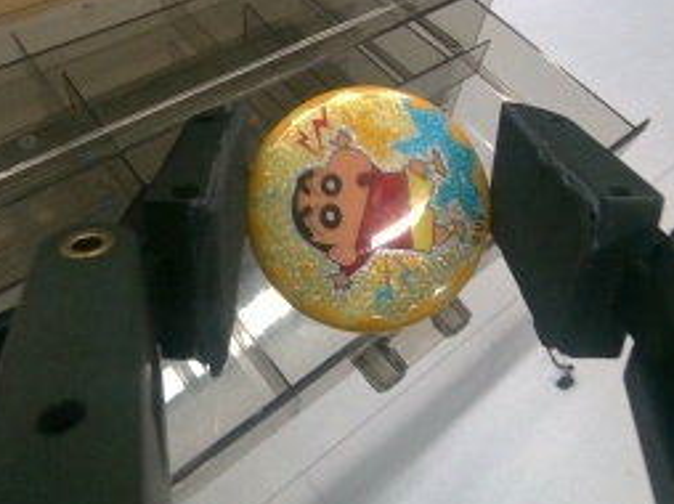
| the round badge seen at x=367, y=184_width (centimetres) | 4.4 |
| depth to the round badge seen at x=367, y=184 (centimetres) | 10.3 |
